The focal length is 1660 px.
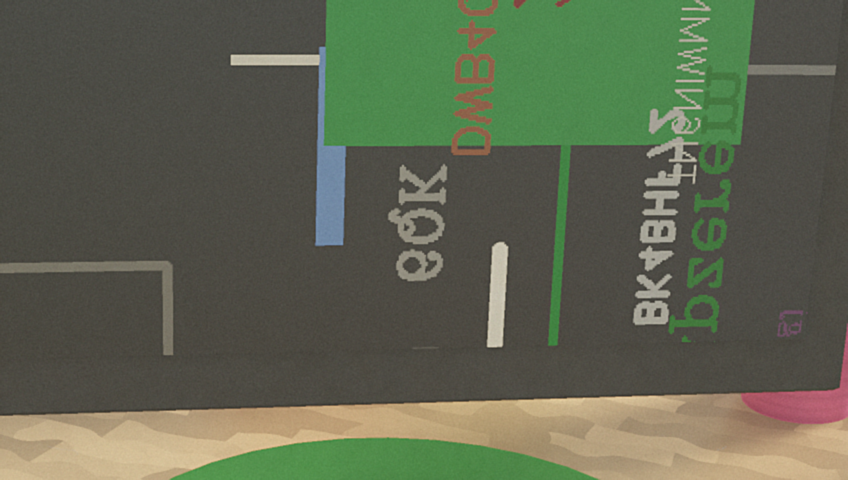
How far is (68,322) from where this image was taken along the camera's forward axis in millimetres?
304

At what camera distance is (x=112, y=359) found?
0.308 meters

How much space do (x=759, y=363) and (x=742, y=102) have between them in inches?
2.13

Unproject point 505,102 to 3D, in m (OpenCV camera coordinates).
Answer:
(0.015, -0.025, 0.305)

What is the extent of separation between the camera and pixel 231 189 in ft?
0.990

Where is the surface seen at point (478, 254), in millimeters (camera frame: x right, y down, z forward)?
(10, 3, 313)

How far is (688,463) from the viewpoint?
0.628m

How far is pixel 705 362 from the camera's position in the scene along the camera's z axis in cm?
32.9

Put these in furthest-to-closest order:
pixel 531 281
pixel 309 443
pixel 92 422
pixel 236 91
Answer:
pixel 92 422, pixel 309 443, pixel 531 281, pixel 236 91

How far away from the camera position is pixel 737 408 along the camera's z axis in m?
0.680

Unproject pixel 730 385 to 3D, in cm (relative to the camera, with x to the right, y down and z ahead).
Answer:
(6.1, 2.9, 33.1)

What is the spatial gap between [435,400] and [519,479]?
0.260 metres

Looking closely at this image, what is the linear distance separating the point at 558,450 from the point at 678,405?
7.1cm

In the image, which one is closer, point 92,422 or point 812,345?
point 812,345

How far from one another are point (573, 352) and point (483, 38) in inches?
2.57

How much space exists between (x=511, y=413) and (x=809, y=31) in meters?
0.374

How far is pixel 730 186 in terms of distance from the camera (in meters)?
0.318

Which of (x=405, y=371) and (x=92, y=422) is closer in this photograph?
(x=405, y=371)

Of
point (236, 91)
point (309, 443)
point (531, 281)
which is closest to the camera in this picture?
point (236, 91)

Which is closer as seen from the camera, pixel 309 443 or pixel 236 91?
pixel 236 91

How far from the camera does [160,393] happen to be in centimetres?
31.2

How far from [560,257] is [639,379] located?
0.103 feet

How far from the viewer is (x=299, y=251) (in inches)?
12.10
